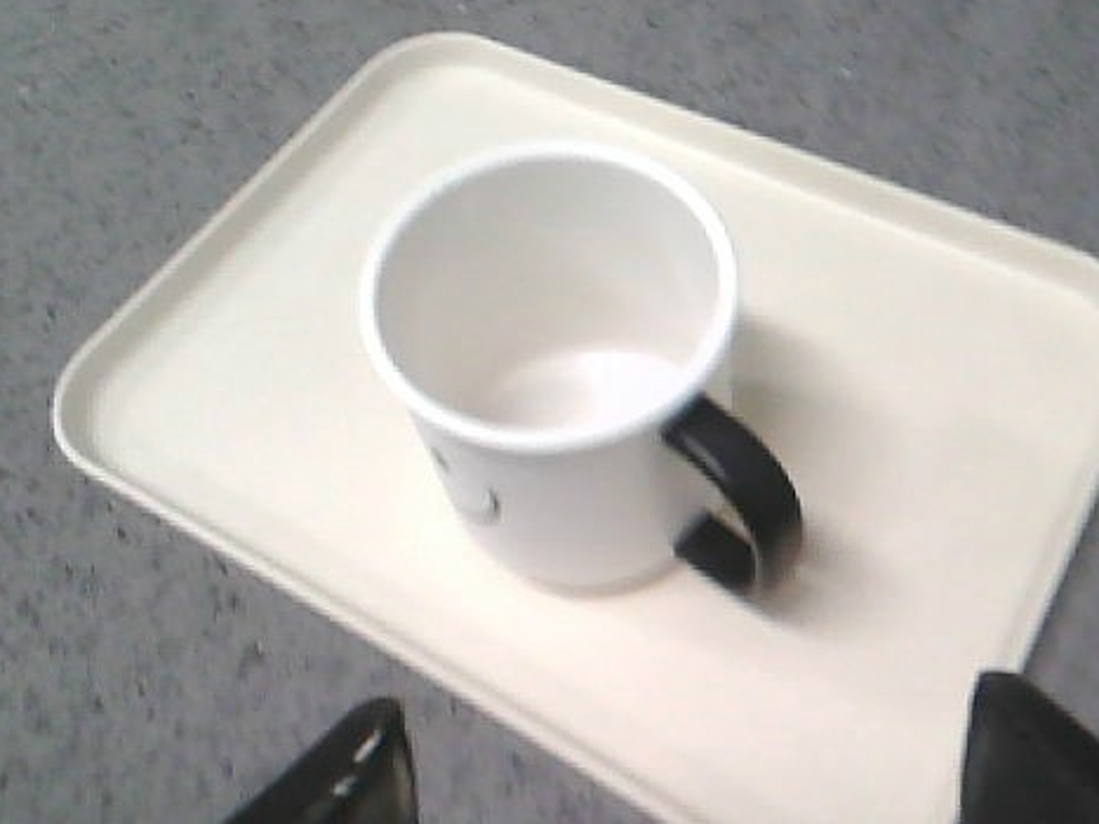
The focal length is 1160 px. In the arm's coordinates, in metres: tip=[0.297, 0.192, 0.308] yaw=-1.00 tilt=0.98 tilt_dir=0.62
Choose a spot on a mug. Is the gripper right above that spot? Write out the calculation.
Mug: at (549, 366)
Where the gripper would land: below the image
Gap right in the image ≈ -0.064 m
Gap up in the image ≈ 0.208 m
Image right, in the arm's axes = (cos(yaw), sin(yaw)) = (cos(-1.00), sin(-1.00)) = (0.540, -0.841)
Image up, in the arm's axes = (-sin(yaw), cos(yaw)) = (0.841, 0.540)
Move = gap right × image right + gap up × image up = -0.064 × (0.540, -0.841) + 0.208 × (0.841, 0.540) = (0.140, 0.166) m
New position = tip + move = (0.297, 0.192) + (0.140, 0.166) = (0.437, 0.358) m
Distance to move = √(0.140² + 0.166²) = 0.217 m
Lined up (within 0.02 m)? 0.217 ≥ 0.02, so no
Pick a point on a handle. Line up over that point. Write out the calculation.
Handle: at (737, 502)
Where the gripper would land: below the image
Gap right in the image ≈ -0.001 m
Gap up in the image ≈ 0.115 m
Image right, in the arm's axes = (cos(yaw), sin(yaw)) = (cos(-1.00), sin(-1.00)) = (0.540, -0.841)
Image up, in the arm's axes = (-sin(yaw), cos(yaw)) = (0.841, 0.540)
Move = gap right × image right + gap up × image up = -0.001 × (0.540, -0.841) + 0.115 × (0.841, 0.540) = (0.096, 0.063) m
New position = tip + move = (0.297, 0.192) + (0.096, 0.063) = (0.393, 0.255) m
Distance to move = √(0.096² + 0.063²) = 0.115 m
Already lined up (within 0.02 m)? 0.115 ≥ 0.02, so no
